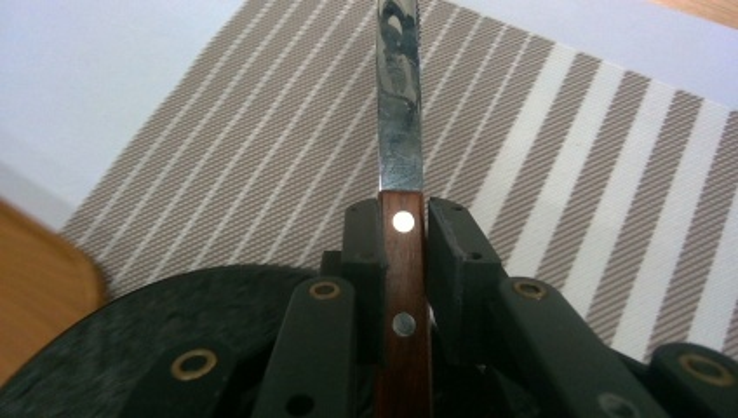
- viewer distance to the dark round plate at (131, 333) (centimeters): 12.9
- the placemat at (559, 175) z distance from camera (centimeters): 15.9
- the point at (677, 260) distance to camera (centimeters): 14.6
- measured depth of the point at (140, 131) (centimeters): 17.7
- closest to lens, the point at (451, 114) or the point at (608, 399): point at (608, 399)
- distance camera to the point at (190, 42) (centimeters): 19.2
